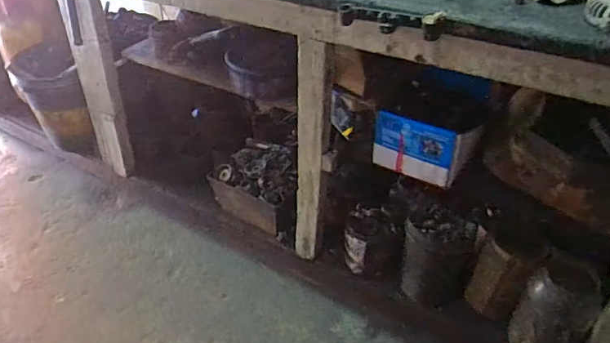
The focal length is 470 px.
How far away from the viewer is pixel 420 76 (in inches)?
40.98

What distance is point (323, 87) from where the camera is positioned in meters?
1.031

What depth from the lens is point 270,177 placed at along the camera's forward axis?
4.441 ft

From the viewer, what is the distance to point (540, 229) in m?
1.014

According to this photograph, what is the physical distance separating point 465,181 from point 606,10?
1.755ft

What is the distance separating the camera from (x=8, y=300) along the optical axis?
1344mm

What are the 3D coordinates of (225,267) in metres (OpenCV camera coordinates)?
(-0.246, 0.297, 1.470)

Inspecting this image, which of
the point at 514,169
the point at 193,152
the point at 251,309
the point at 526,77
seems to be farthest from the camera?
the point at 193,152

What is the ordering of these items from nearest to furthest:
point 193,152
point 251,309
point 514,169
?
point 514,169 → point 251,309 → point 193,152

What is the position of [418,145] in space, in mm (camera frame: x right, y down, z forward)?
(244, -55, 1020)

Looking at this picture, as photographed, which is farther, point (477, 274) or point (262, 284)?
point (262, 284)

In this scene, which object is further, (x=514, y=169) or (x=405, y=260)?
(x=405, y=260)

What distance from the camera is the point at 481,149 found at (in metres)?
1.052

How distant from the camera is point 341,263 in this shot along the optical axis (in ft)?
4.425

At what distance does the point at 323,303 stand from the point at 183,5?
2.872 feet

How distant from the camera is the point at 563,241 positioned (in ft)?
3.200

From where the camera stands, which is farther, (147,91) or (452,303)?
(147,91)

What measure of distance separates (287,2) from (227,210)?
76.2 cm

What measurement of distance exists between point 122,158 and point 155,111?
20.8 centimetres

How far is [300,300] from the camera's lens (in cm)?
137.2

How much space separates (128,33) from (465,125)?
134.8 centimetres

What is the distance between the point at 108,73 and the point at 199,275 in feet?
2.225

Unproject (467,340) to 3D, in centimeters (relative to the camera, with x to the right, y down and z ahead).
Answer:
(41.2, 42.8, 120.6)
